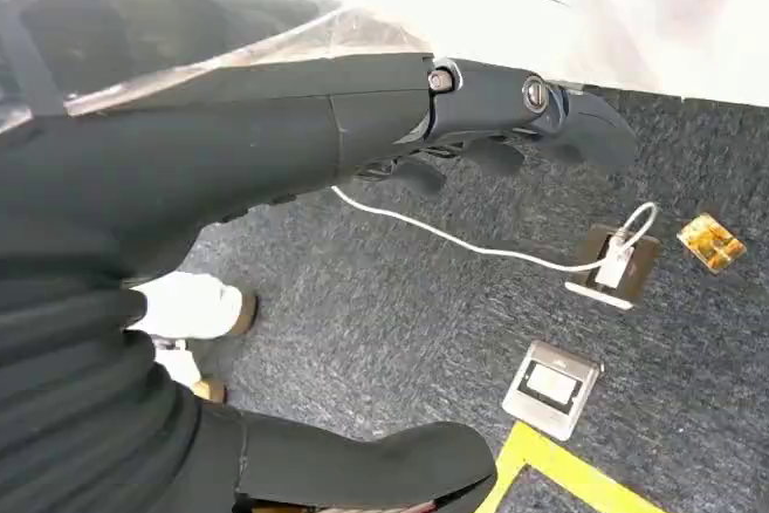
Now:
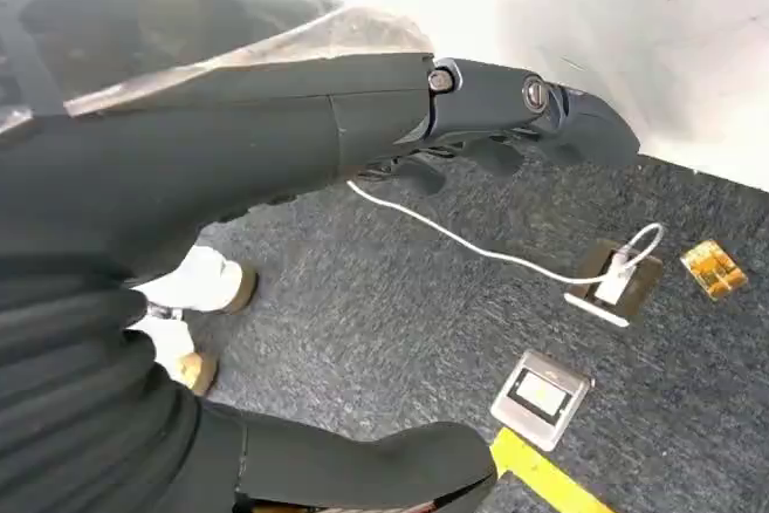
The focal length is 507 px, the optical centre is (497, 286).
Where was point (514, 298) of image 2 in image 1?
[515, 292]
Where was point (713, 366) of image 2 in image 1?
[720, 337]
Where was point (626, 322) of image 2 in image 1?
[629, 304]
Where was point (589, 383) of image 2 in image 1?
[598, 368]
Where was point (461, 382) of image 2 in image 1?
[471, 381]
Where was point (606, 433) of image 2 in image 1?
[621, 416]
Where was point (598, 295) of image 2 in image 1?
[598, 280]
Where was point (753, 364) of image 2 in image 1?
[760, 332]
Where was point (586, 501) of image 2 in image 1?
[608, 486]
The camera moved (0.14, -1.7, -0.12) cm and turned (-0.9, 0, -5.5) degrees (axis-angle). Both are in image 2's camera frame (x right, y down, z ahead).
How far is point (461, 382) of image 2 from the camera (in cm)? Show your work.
Match in image 1: (471, 381)
Lens distortion: small
With the camera's turn undone = (471, 381) rotated by (0.9, 0, 5.5) degrees = (462, 370)
Disparity in y = 370 - 382 = -12 px
Pixels from centre = 370 - 286 = 84 px
Depth = (focal length × move down - pixels from centre × move ahead) / disparity = (507 × (-1.7) - 84 × (-0.12)) / (-12) = (-861.9 - (-10.08)) / (-12) = -851.82 / (-12) = 71.0 cm
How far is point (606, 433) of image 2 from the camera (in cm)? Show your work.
Match in image 1: (621, 416)
Lens distortion: small
With the camera's turn undone = (621, 416) rotated by (0.9, 0, 5.5) degrees = (608, 419)
Disparity in y = 419 - 433 = -14 px
Pixels from centre = 419 - 286 = 133 px
Depth = (focal length × move down - pixels from centre × move ahead) / disparity = (507 × (-1.7) - 133 × (-0.12)) / (-14) = (-861.9 - (-15.96)) / (-14) = -845.94 / (-14) = 60.4 cm
